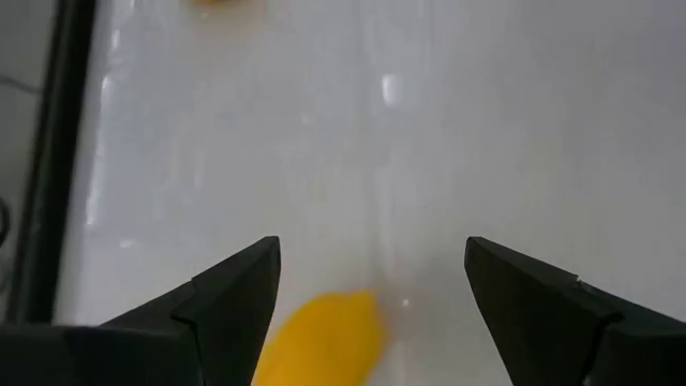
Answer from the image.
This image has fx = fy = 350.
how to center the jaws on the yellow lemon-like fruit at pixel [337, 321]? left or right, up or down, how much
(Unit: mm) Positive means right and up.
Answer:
-15, -61
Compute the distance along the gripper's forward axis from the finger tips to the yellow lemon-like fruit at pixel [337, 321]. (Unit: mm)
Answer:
44
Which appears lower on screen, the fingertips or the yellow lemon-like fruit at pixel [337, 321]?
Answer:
the yellow lemon-like fruit at pixel [337, 321]
